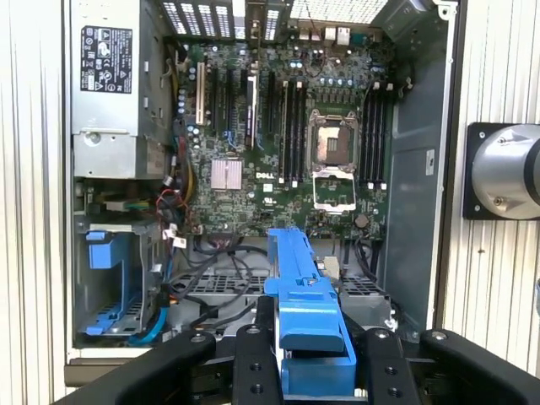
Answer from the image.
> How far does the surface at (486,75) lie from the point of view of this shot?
The depth is 21.7 in.
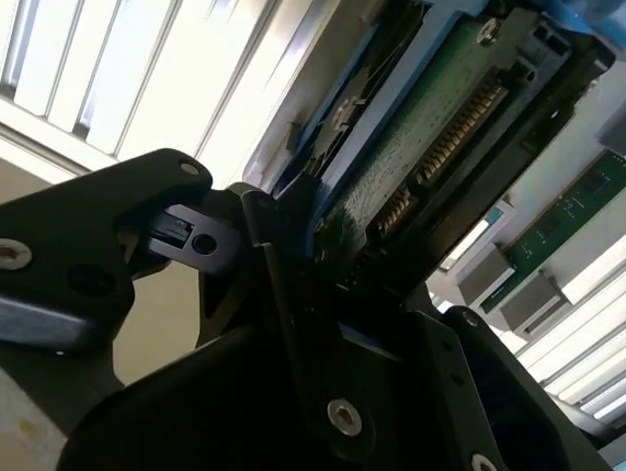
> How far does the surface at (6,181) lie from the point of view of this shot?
The depth is 10.5 in.
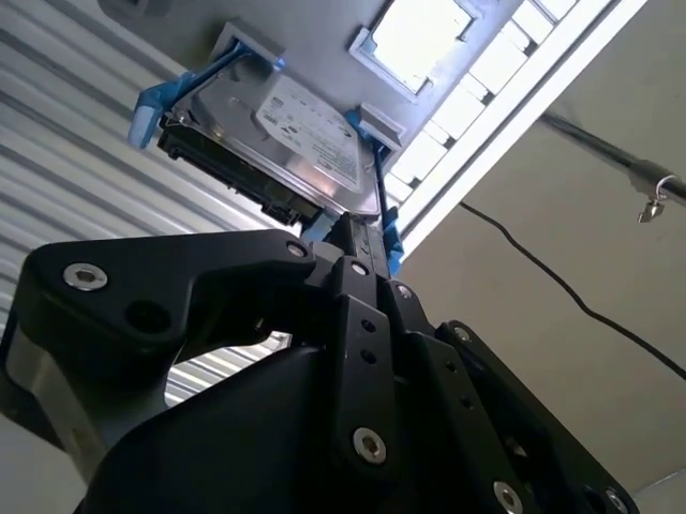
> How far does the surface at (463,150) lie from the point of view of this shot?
The depth is 13.0 in.
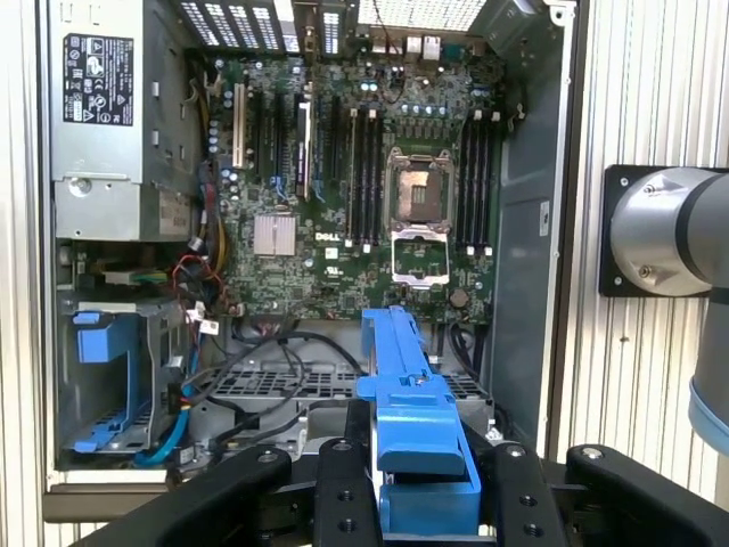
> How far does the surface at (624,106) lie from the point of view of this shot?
The depth is 21.7 in.
